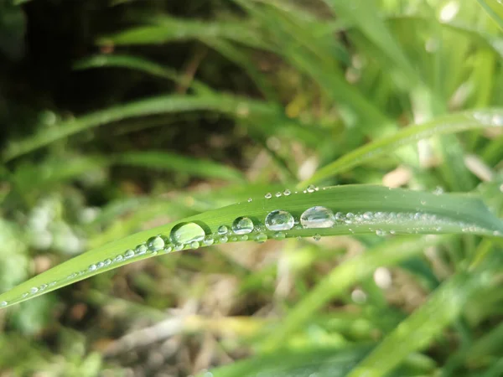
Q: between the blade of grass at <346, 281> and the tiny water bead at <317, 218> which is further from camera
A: the blade of grass
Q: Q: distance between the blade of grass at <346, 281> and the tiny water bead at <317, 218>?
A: 5.0 cm
